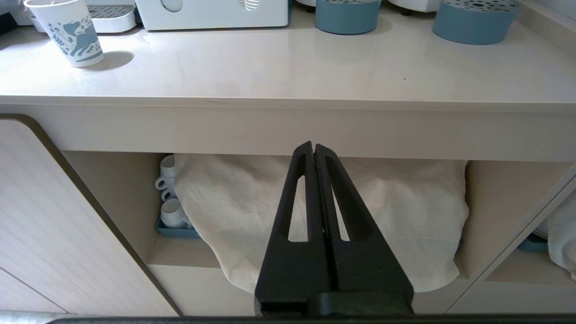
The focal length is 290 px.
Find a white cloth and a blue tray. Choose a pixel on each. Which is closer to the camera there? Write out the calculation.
White cloth: pixel (228, 185), depth ≈ 70.7 cm
Blue tray: pixel (168, 232), depth ≈ 78.2 cm
Depths: 70.7 < 78.2
Closer: white cloth
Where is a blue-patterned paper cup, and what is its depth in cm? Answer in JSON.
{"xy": [63, 15], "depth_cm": 41.0}
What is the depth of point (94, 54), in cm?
46.5
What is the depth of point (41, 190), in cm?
53.6
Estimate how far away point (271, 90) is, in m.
0.39
